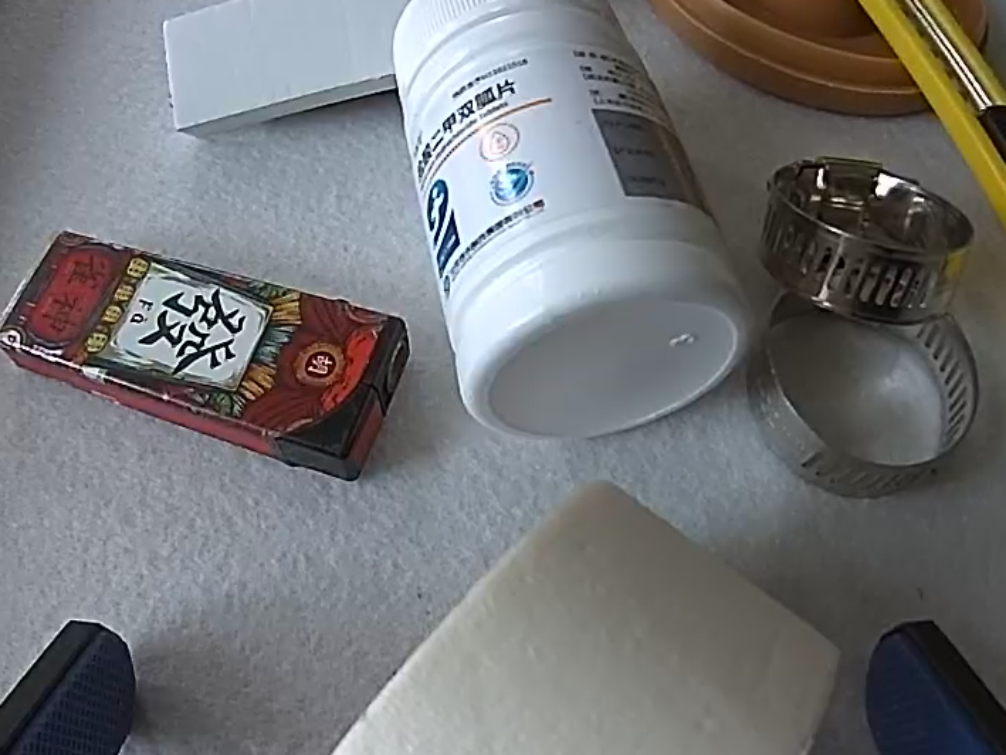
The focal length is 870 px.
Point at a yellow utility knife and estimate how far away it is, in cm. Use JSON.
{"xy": [989, 141], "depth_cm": 13.8}
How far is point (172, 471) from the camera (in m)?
0.125
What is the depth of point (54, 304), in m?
0.127
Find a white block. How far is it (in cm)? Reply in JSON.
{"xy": [287, 56], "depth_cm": 14.5}
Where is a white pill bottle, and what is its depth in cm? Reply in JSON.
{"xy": [564, 212], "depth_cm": 9.9}
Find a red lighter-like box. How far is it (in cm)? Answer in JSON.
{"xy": [202, 346], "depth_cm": 12.3}
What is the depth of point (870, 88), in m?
0.153
